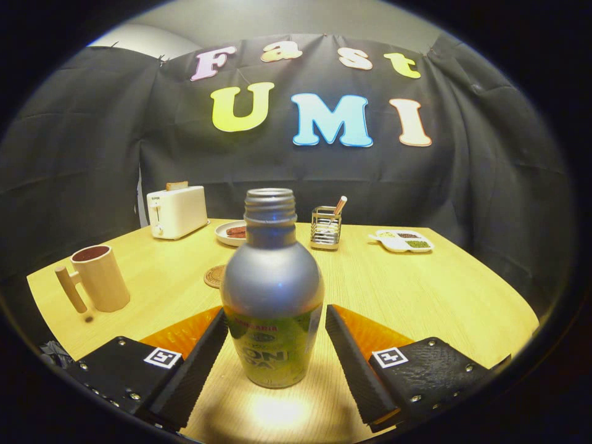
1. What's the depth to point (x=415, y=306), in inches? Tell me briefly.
Roughly 9.4 inches from the viewpoint.
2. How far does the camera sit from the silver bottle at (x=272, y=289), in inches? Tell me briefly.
Looks like 3.7 inches.
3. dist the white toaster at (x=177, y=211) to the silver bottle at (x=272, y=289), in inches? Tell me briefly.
Roughly 22.7 inches.
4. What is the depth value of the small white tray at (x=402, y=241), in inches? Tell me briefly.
Roughly 19.0 inches from the viewpoint.
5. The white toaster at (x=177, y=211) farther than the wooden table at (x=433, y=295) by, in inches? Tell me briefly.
Something like 11.4 inches.
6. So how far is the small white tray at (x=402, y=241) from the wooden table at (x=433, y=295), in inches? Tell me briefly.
About 9.7 inches.
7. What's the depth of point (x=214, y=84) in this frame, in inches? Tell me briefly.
It's about 30.7 inches away.
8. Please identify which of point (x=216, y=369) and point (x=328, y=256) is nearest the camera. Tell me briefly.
Pretty sure it's point (x=216, y=369).
